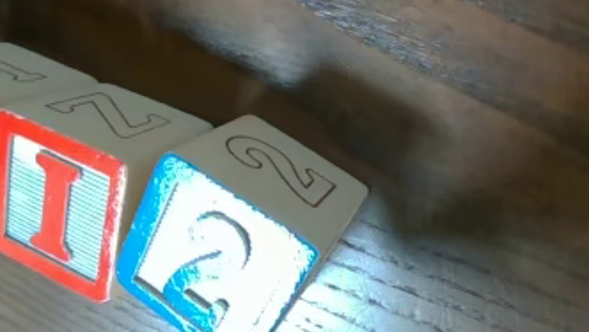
Do you think the spot at pixel column 15, row 32 or the spot at pixel column 541, row 105 is closer to the camera?
[1] the spot at pixel column 15, row 32
[2] the spot at pixel column 541, row 105

2

Depth difference? the spot at pixel column 20, row 327 vs. the spot at pixel column 259, row 27.
[1] 2.0 cm
[2] 5.2 cm
[3] 3.2 cm

2

So how far away from us is the spot at pixel column 297, row 171 in this picture?
[1] 10.3 cm
[2] 5.9 cm

1

I'd like to know the distance between the spot at pixel column 15, row 32 and the spot at pixel column 541, row 105.
[1] 4.0 cm
[2] 6.8 cm
[3] 2.4 cm
[4] 11.4 cm

4

What depth does the camera see the spot at pixel column 181, row 174 at?
[1] 8.8 cm
[2] 18.8 cm

1

What's the camera depth reading for the spot at pixel column 588, row 229?
[1] 26.1 cm
[2] 6.1 cm
[3] 16.1 cm
[4] 10.0 cm

4

